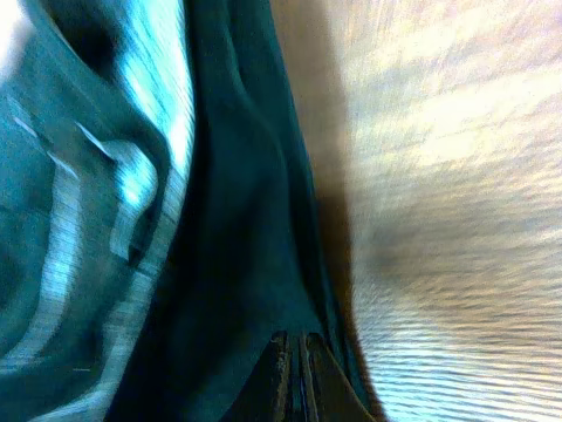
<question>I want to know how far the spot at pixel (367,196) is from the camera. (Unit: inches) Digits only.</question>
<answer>4.5</answer>
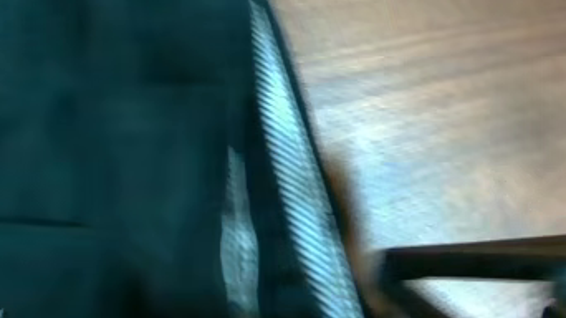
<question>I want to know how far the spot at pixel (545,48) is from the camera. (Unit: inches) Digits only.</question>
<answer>12.9</answer>
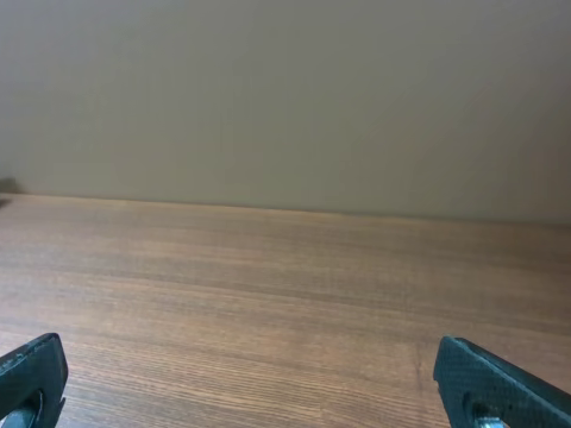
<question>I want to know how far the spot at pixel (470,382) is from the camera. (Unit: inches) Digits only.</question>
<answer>3.3</answer>
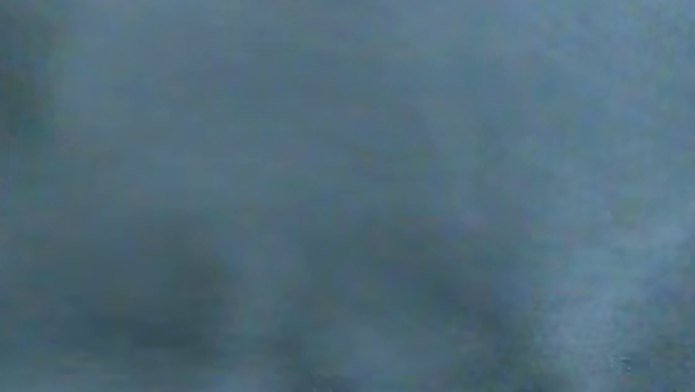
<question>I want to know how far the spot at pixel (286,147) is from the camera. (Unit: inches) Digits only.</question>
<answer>3.6</answer>
